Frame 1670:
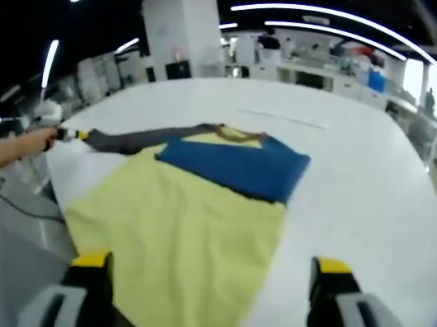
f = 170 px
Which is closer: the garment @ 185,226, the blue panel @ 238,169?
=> garment
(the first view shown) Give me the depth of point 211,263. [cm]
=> 17.9
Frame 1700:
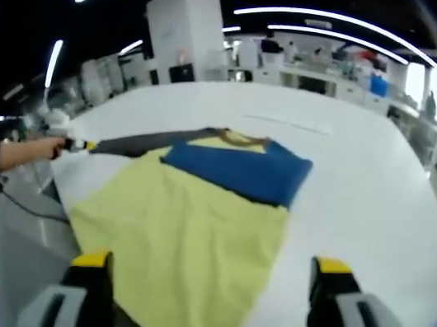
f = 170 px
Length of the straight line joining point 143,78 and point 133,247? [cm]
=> 529.8
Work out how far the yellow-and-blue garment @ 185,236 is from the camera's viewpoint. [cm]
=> 21.7
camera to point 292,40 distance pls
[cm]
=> 389.6
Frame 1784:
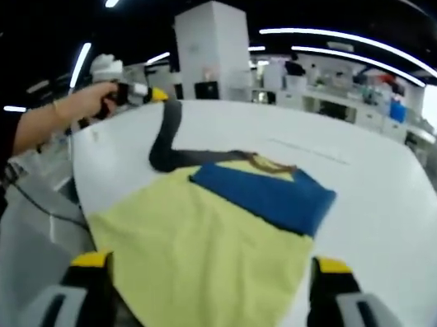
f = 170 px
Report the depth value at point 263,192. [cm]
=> 32.6
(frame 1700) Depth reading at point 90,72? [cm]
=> 365.8
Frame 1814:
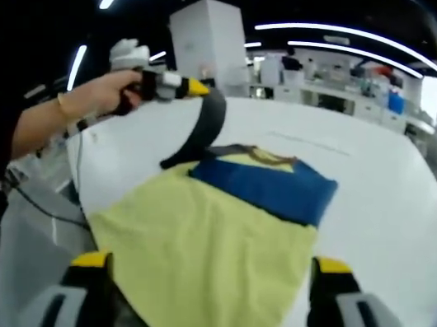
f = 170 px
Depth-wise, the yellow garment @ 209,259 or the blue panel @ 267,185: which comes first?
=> yellow garment
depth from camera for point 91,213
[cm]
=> 29.7
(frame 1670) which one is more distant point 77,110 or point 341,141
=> point 77,110
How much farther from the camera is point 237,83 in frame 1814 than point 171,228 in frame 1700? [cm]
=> 240.8
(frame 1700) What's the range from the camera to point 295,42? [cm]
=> 386.8
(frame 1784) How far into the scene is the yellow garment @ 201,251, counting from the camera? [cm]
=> 22.6
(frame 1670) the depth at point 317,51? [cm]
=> 266.9
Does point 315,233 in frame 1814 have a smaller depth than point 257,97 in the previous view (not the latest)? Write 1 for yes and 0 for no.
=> 1
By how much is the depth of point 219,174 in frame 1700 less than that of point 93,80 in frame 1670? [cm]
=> 353.7
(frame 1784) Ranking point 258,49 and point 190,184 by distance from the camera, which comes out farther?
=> point 258,49
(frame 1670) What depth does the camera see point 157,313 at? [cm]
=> 13.0
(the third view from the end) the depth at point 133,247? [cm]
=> 20.7
